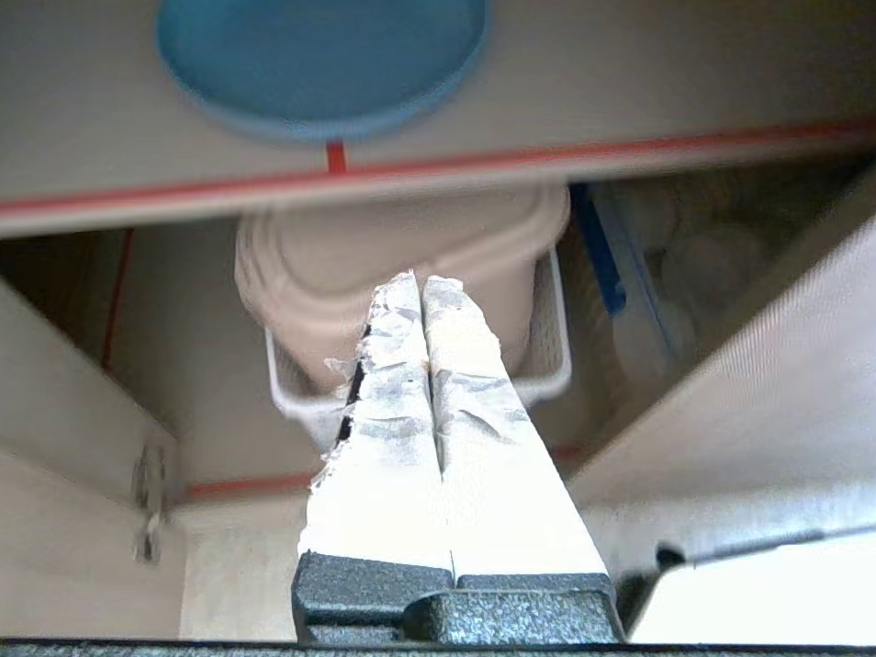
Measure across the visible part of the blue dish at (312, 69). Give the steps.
True size ≈ 17.1 cm
Edge pixels: (168, 69), (470, 69)
Apparent size = 470 - 168 = 302 px
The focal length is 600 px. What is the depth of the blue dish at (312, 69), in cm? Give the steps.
Distance from the camera = focal length · true size / apparent size = 600 · 17.1 / 302 = 34.0 cm
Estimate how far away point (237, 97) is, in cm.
34.0
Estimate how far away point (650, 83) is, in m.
0.358
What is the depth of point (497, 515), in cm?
7.0
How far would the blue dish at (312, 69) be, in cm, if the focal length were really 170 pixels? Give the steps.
Distance from the camera = focal length · true size / apparent size = 170 · 17.1 / 302 = 9.6 cm
